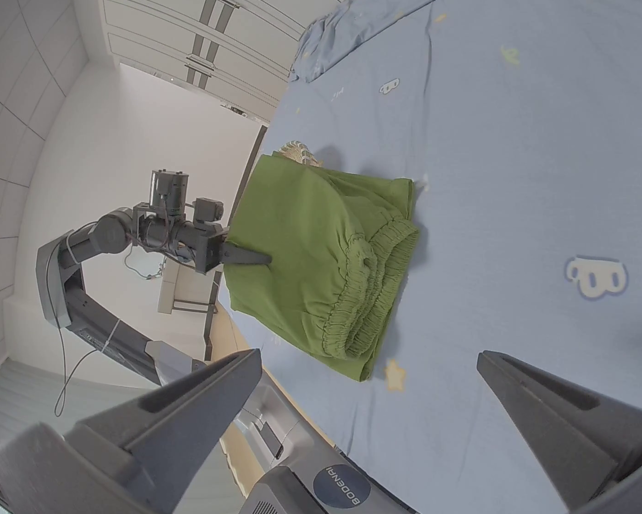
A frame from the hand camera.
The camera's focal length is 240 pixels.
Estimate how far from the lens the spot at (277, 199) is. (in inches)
13.1

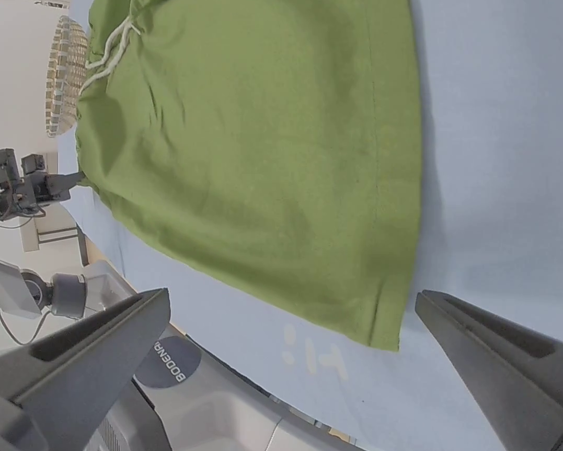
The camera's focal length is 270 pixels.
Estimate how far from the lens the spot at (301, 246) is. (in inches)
5.7

